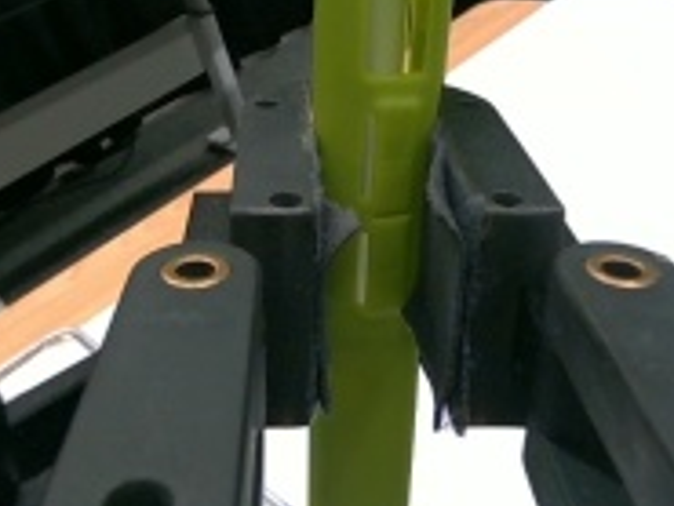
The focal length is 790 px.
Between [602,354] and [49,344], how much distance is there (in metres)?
0.406

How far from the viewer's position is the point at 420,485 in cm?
30.0

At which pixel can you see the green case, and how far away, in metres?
(391, 111), 0.095 metres

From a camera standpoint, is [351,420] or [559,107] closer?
[351,420]

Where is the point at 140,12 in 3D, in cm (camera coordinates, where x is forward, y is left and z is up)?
(199.3, 51.3, 62.6)

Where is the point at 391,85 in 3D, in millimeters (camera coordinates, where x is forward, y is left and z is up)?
(94, -6, 20)

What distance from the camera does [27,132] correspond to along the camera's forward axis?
1675mm

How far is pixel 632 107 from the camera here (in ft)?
1.578

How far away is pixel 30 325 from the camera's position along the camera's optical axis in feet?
1.528

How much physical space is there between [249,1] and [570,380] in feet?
8.156

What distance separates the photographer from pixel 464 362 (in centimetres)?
8.8

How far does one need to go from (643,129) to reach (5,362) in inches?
15.08

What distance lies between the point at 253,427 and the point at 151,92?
1885 millimetres

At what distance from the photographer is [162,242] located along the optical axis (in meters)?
0.511

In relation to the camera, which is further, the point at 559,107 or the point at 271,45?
the point at 271,45

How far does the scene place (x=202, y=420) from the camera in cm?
6.0

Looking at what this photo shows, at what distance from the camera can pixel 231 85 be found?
6.185ft

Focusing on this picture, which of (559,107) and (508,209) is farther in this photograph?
(559,107)
